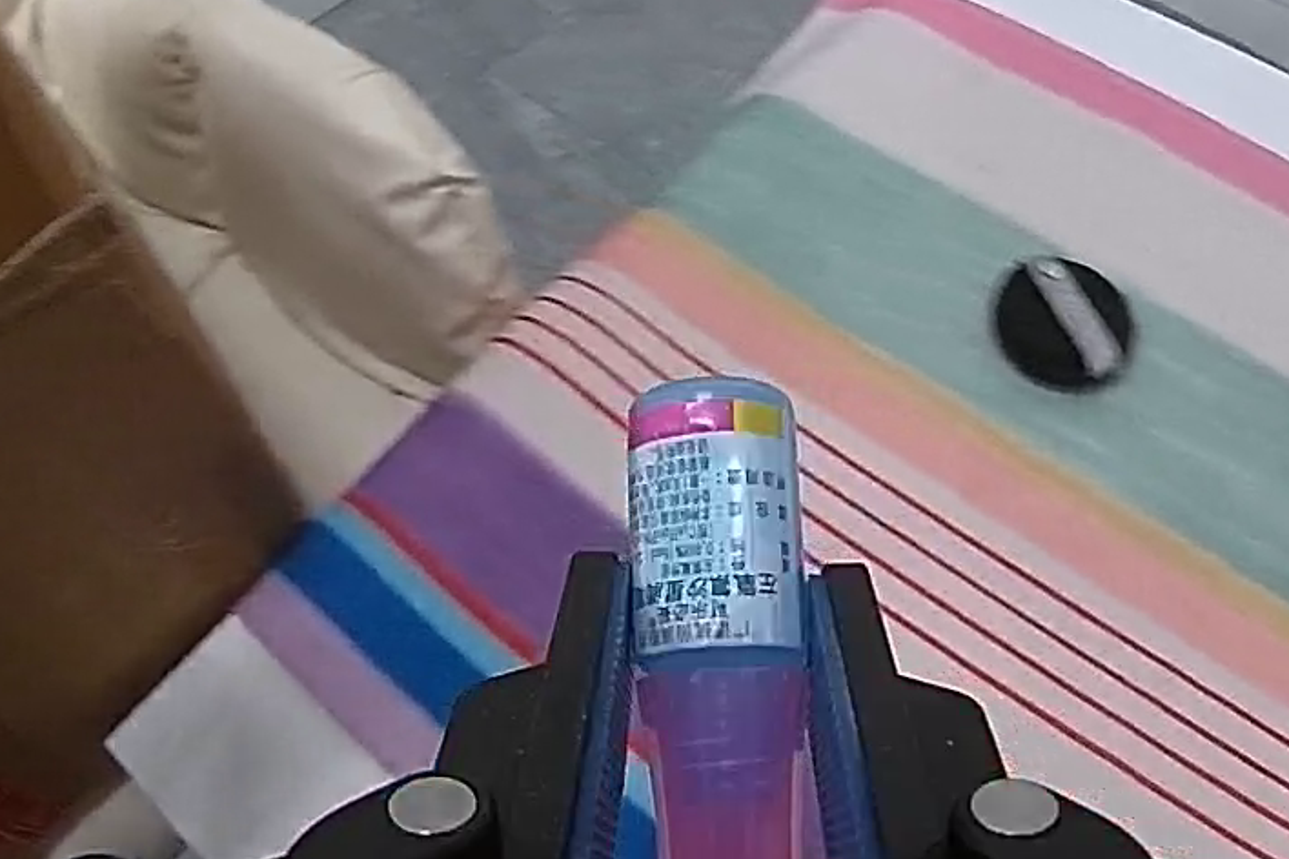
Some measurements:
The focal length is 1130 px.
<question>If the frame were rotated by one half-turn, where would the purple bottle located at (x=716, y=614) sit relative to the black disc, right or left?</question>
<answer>Right</answer>
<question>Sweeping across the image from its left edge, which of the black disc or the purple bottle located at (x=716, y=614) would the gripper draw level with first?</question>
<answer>The purple bottle</answer>
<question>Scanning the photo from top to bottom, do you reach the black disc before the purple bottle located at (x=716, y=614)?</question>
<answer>Yes</answer>
